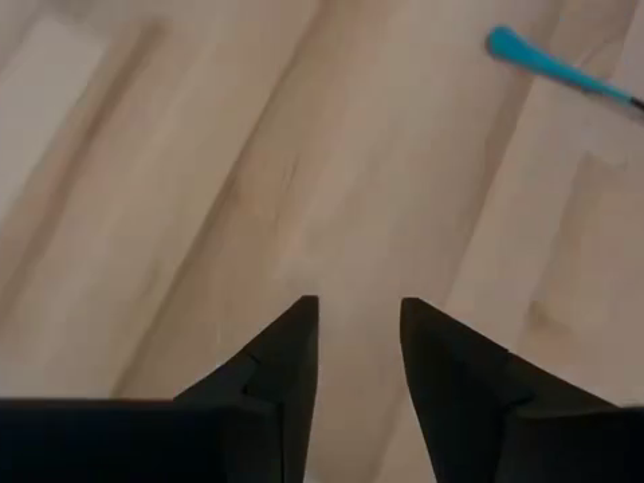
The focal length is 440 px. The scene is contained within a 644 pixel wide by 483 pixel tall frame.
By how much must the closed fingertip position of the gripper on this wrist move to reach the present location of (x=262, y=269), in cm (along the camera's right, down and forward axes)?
(-4.3, -0.6, 12.2)

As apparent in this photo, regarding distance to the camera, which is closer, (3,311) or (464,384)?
(464,384)

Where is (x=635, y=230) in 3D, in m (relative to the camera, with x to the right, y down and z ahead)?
(0.192, -0.007, 0.261)

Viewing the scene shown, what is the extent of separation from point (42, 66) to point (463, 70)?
0.786 ft

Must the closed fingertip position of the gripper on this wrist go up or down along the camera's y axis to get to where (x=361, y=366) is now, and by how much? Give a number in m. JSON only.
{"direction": "down", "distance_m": 0.046}

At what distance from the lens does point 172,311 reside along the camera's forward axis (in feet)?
0.73

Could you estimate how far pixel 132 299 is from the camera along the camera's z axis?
22.1 cm

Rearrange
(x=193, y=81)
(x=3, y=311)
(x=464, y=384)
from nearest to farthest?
(x=464, y=384) < (x=3, y=311) < (x=193, y=81)

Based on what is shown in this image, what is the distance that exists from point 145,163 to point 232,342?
106 millimetres

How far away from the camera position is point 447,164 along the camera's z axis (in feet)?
0.83

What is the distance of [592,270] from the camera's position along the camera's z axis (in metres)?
0.25

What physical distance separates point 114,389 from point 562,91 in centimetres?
30.9

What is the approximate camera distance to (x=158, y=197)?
0.23m

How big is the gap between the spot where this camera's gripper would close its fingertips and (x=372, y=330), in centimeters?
12.8

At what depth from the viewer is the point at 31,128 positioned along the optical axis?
9.00 inches

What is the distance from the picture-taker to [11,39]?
23.5 cm

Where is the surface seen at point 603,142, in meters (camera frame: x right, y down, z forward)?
(0.176, -0.062, 0.268)

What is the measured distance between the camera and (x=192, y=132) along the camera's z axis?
0.24 metres

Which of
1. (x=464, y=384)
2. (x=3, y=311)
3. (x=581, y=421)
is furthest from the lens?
(x=3, y=311)

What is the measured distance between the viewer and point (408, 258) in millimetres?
242

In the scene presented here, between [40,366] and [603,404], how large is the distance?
0.772ft

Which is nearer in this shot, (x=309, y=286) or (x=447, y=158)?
(x=309, y=286)

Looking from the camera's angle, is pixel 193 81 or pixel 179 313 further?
pixel 193 81

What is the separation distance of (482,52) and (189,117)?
0.594 feet

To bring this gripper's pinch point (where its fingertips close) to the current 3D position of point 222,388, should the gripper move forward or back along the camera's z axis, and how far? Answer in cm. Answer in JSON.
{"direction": "back", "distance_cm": 4.7}

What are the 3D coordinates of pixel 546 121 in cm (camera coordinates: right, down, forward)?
(13.9, -7.4, 26.6)

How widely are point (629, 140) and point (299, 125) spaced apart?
0.684ft
